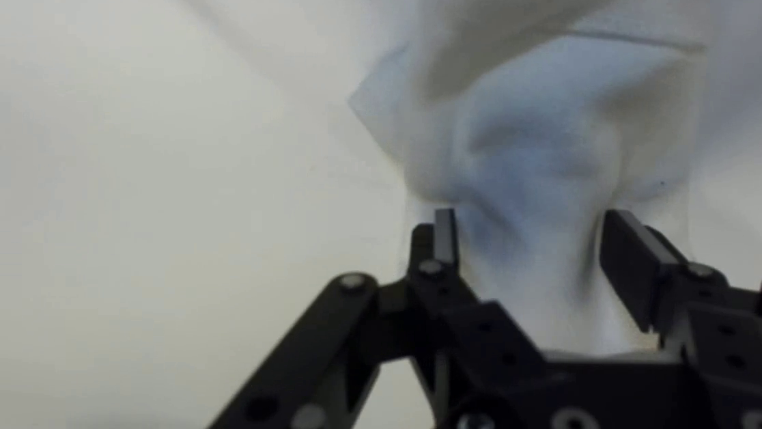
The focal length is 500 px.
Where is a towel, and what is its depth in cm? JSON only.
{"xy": [526, 108], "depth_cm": 15.7}
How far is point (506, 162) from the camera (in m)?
0.166
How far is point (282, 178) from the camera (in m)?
0.203
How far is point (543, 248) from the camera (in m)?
0.172
